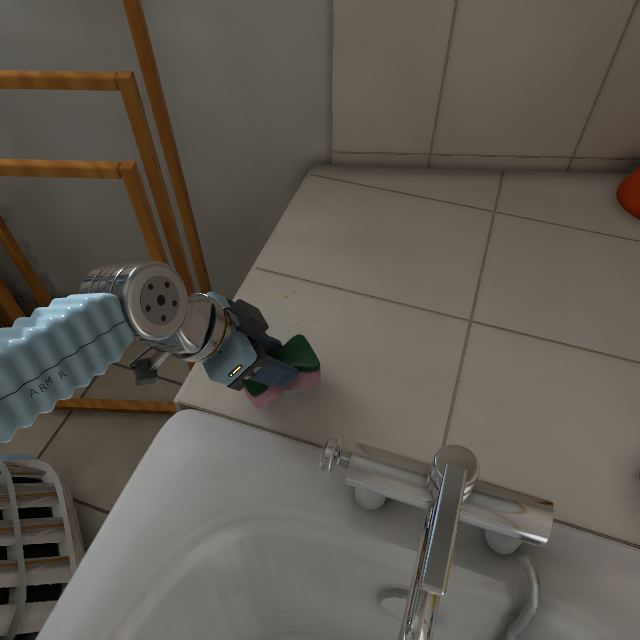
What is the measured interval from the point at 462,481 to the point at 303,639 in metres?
0.483

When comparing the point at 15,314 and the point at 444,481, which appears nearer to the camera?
the point at 444,481

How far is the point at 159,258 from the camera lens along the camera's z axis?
895mm

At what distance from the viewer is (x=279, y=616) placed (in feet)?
2.518

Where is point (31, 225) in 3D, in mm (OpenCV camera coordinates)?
(-648, -212, 1213)

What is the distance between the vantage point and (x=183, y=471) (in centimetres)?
64.7

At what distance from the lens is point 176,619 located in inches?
24.40

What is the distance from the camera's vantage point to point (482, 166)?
1025mm

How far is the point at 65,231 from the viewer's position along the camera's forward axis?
1222mm

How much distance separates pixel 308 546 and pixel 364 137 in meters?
0.706

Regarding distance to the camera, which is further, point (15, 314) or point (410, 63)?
point (15, 314)

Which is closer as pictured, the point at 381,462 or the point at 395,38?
the point at 381,462

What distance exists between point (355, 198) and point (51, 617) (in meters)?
0.758

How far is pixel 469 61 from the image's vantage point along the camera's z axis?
874 mm

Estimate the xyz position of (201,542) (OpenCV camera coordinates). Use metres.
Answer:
(-0.132, 0.249, 0.603)

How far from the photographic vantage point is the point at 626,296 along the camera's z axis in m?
0.827

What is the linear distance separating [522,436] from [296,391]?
29.5cm

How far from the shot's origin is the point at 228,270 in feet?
4.242

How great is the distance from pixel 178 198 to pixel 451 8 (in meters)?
0.561

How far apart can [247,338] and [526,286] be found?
0.488 m

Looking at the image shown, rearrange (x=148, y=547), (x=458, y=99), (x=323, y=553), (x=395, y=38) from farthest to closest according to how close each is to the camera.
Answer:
(x=458, y=99) → (x=395, y=38) → (x=323, y=553) → (x=148, y=547)

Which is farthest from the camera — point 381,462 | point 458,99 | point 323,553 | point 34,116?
point 34,116

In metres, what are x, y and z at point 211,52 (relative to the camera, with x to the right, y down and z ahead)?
(-0.179, -0.441, 0.890)
